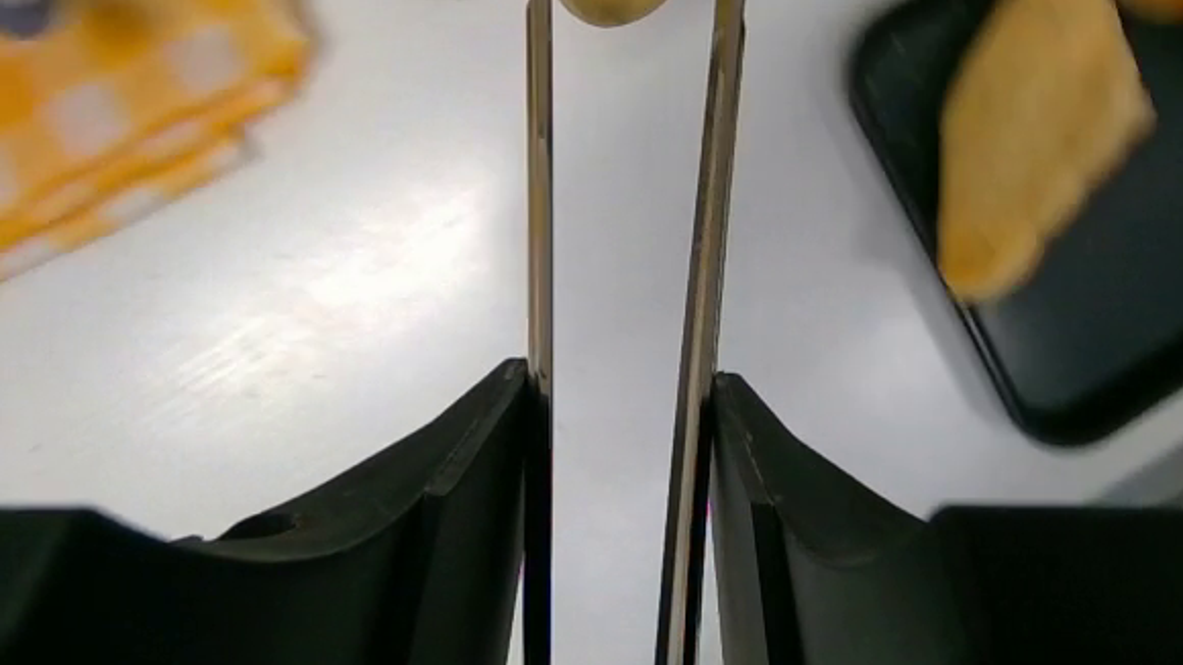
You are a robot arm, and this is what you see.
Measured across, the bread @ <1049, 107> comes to 7.9 centimeters.
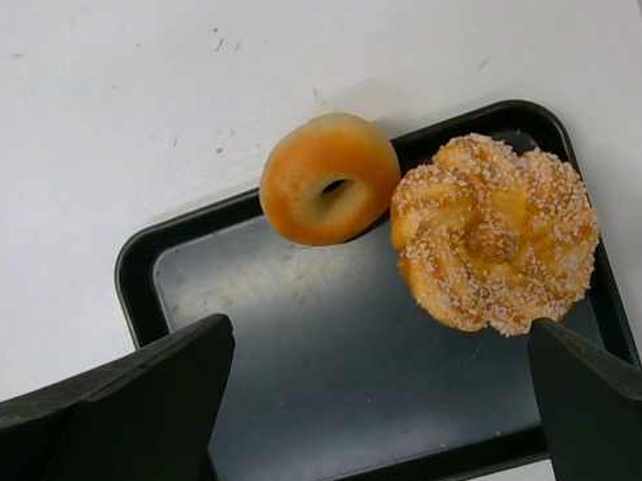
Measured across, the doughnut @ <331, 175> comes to 9.2 centimeters.
